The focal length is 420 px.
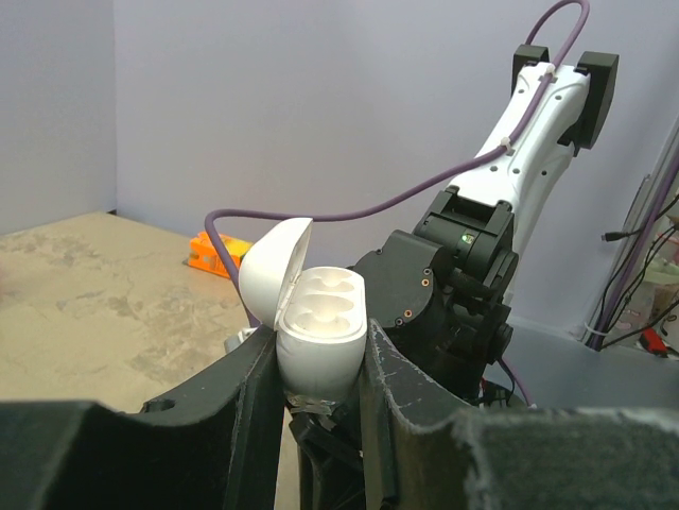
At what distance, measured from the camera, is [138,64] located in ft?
2.72

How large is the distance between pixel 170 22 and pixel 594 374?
0.98 metres

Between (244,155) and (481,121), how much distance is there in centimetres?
45.2

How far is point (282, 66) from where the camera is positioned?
754mm

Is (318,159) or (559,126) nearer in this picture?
(559,126)

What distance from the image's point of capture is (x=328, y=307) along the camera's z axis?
0.12m

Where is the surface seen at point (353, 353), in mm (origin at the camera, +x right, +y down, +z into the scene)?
(2, 25, 108)

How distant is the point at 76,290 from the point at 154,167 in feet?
1.25

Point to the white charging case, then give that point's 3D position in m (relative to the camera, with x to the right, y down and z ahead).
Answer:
[318,319], at (-0.008, 0.017, 0.114)

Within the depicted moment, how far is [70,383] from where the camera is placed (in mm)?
437

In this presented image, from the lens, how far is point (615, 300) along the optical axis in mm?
709

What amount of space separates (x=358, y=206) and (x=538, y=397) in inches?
17.50

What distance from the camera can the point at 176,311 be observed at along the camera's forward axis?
601mm

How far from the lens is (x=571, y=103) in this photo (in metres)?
0.37

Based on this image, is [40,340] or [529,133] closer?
[529,133]

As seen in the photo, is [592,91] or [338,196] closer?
[592,91]

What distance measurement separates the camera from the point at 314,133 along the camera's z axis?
2.548 ft

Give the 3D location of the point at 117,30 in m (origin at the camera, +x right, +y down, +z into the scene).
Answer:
(-0.458, -0.455, 0.817)
